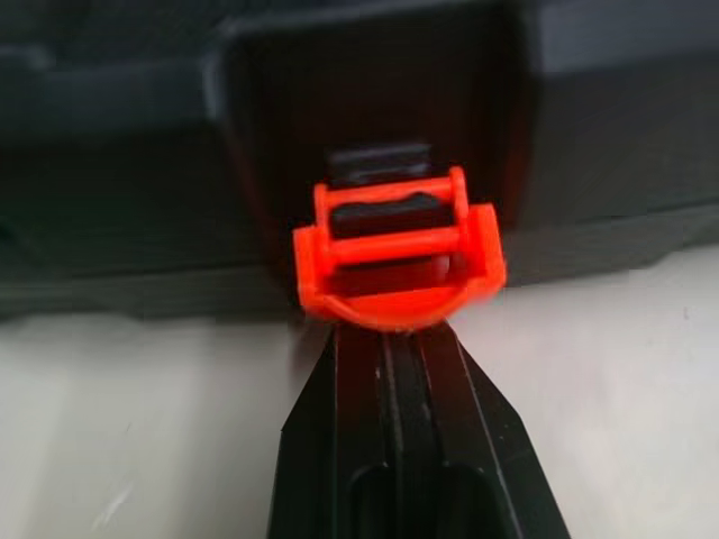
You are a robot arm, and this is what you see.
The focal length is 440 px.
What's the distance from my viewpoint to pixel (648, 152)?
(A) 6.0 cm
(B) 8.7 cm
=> A
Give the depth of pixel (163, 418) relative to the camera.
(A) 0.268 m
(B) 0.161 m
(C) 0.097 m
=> C
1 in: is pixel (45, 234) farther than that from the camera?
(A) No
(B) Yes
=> B
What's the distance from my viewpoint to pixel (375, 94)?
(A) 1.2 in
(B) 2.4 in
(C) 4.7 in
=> B
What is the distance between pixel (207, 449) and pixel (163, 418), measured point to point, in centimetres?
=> 1.3 cm.
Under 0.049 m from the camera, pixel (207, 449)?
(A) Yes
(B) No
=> B
